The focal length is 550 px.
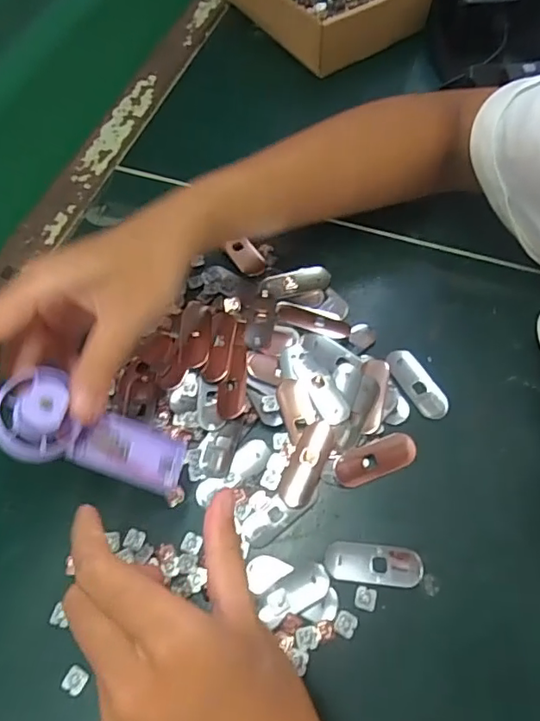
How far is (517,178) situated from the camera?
324mm

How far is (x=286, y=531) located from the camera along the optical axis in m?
0.309

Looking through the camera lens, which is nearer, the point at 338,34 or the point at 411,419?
the point at 411,419

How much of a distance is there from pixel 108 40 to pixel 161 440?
0.907m

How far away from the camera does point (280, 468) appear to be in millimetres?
324

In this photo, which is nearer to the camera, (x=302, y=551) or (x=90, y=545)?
(x=90, y=545)

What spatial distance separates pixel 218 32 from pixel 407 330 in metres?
0.385

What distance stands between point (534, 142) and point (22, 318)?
0.944ft

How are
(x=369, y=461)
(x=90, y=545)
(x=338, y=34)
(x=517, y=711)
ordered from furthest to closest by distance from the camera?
(x=338, y=34), (x=369, y=461), (x=517, y=711), (x=90, y=545)

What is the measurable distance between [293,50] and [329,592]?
1.512ft

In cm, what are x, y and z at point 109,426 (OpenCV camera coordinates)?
(-8.2, 3.2, 27.9)

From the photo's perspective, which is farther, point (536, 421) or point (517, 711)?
point (536, 421)

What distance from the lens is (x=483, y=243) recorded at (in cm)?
39.7

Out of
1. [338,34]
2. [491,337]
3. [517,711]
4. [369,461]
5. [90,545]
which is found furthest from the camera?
[338,34]

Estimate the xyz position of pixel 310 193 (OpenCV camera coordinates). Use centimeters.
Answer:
(2.5, -10.4, 33.4)

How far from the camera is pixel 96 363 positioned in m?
0.260

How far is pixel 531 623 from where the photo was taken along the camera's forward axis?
28.8 cm

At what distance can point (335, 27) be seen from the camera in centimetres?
45.0

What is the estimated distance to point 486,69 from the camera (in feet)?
1.466

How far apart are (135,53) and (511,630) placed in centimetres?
105.4

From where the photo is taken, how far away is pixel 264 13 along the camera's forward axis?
494mm

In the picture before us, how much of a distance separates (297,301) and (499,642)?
0.222 meters

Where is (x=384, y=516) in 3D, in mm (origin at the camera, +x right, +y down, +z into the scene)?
(63, 85, 313)
